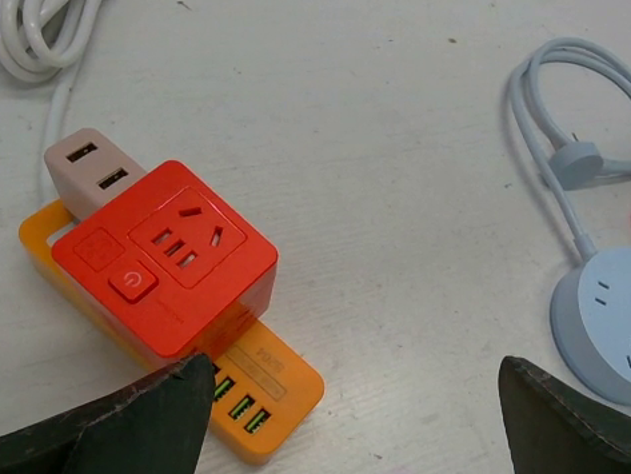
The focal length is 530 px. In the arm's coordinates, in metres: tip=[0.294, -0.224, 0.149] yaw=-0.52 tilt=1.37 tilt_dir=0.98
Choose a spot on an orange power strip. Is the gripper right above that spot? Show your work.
Orange power strip: pixel (268, 387)
Spot straight below the gripper: (282, 456)
Error right in the image ~ -0.013 m
Error up in the image ~ 0.025 m
Image right, in the arm's axes = (cos(yaw), sin(yaw)) = (cos(-0.52), sin(-0.52)) = (0.868, -0.497)
Image up, in the arm's axes = (-sin(yaw), cos(yaw)) = (0.497, 0.868)
Move = error right * image right + error up * image up = -0.013 * (0.868, -0.497) + 0.025 * (0.497, 0.868) = (0.001, 0.028) m
Goal = tip + move = (0.294, -0.224) + (0.001, 0.028) = (0.295, -0.196) m
Length of the move = sqrt(0.001**2 + 0.028**2) = 0.028 m
Lined up (within 0.02 m)? 0.028 >= 0.02, so no
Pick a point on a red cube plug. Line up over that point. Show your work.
Red cube plug: pixel (167, 261)
Spot straight below the gripper: (282, 456)
Error right in the image ~ -0.060 m
Error up in the image ~ 0.049 m
Image right, in the arm's axes = (cos(yaw), sin(yaw)) = (cos(-0.52), sin(-0.52)) = (0.868, -0.497)
Image up, in the arm's axes = (-sin(yaw), cos(yaw)) = (0.497, 0.868)
Move = error right * image right + error up * image up = -0.060 * (0.868, -0.497) + 0.049 * (0.497, 0.868) = (-0.028, 0.072) m
Goal = tip + move = (0.294, -0.224) + (-0.028, 0.072) = (0.266, -0.152) m
Length of the move = sqrt((-0.028)**2 + 0.072**2) = 0.077 m
Lined up before the move (within 0.02 m)? 0.077 >= 0.02, so no
